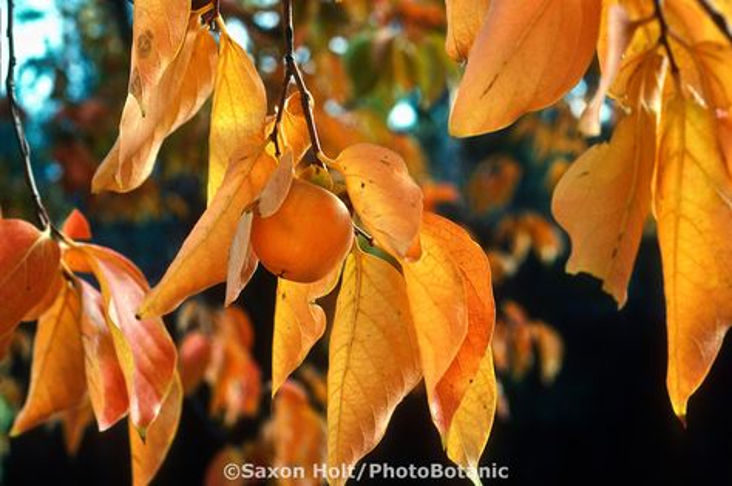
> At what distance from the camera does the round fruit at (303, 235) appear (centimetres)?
87.8 centimetres
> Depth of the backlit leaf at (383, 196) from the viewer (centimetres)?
89.0 centimetres
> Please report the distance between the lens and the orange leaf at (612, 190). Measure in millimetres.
915 millimetres
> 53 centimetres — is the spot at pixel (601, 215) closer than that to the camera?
no
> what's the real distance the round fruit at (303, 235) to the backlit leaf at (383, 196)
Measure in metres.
0.056 metres
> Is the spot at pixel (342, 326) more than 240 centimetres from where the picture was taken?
no
